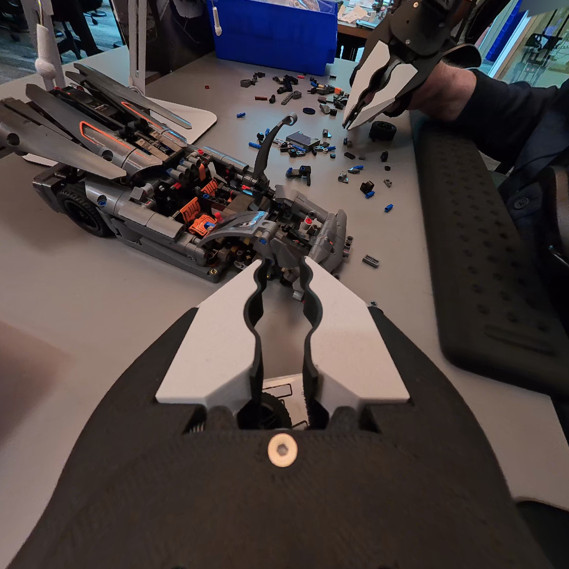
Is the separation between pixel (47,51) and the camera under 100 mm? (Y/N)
N
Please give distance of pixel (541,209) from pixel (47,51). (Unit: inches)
17.6 in
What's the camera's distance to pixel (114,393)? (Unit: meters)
0.064 m
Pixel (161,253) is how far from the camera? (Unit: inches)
7.9 in
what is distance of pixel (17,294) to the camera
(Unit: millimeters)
185 mm
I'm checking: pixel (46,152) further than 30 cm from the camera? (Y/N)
N
